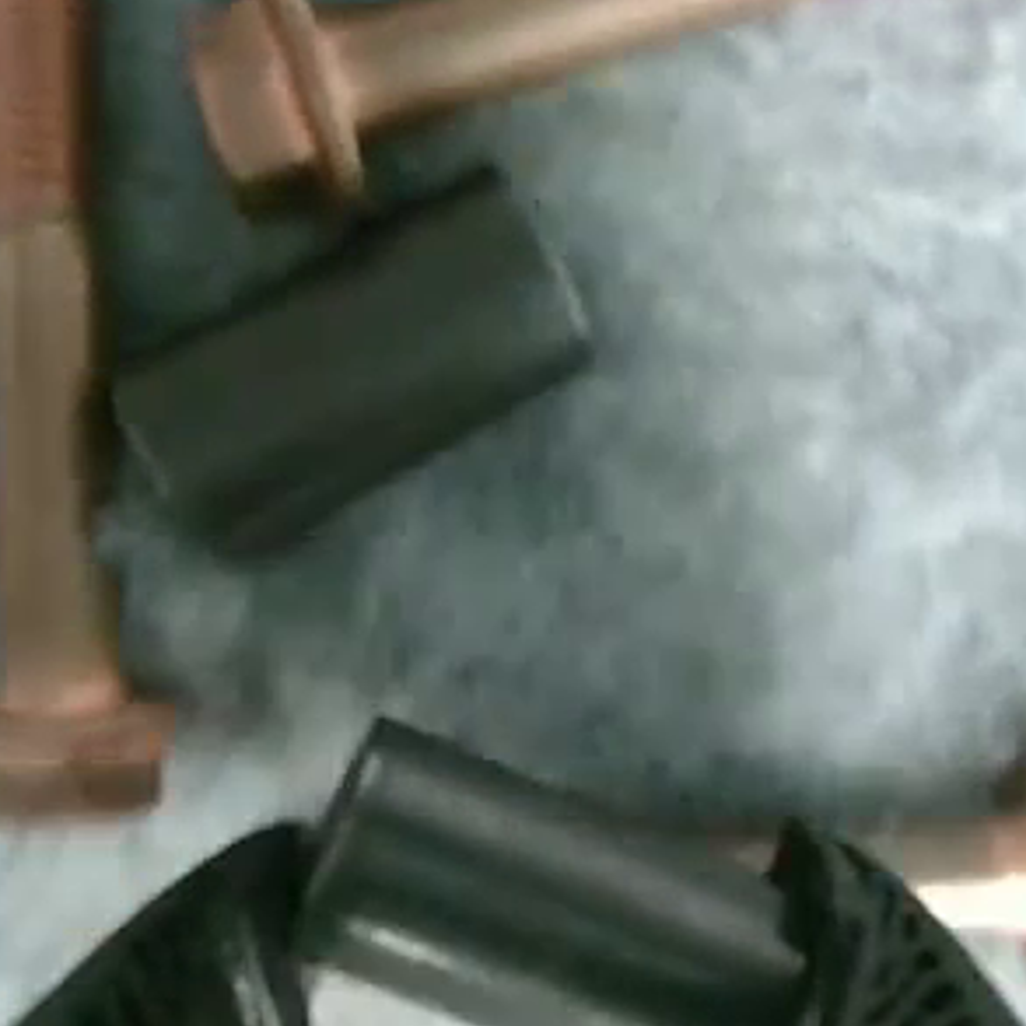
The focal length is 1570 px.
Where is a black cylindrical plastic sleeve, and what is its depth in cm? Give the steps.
Location: (267, 418)
Edges: (149, 489), (551, 255)
Size in the image = sqrt((551 - 149)**2 + (489 - 255)**2) = 465 px
True size ~ 3.4 cm
Distance from the camera = focal length * true size / size in the image = 1570 * 3.4 / 465 = 11.5 cm
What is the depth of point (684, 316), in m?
0.129
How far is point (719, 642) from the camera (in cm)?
13.2
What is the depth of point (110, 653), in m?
0.122
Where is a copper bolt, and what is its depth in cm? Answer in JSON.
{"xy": [295, 82], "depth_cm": 11.1}
